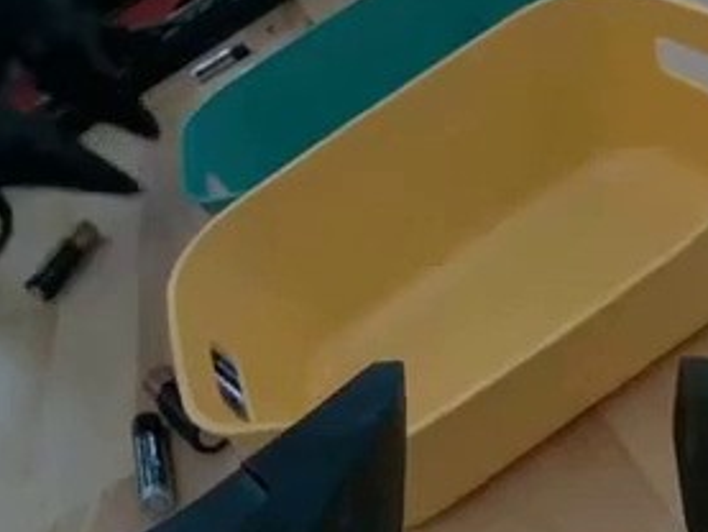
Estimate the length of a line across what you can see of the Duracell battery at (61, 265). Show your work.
Physical size ≈ 4.7 cm
Opposite edges: (35, 296), (94, 228)
Apparent size = √((94 - 35)² + (296 - 228)²) = 90 px
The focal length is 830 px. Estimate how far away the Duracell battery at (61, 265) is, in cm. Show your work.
Depth = focal length · physical size / apparent size = 830 · 4.7 / 90 = 43.3 cm
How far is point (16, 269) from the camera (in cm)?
47.5
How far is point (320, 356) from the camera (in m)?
0.260
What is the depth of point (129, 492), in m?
0.273
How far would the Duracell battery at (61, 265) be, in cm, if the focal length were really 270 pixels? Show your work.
Depth = focal length · physical size / apparent size = 270 · 4.7 / 90 = 14.1 cm
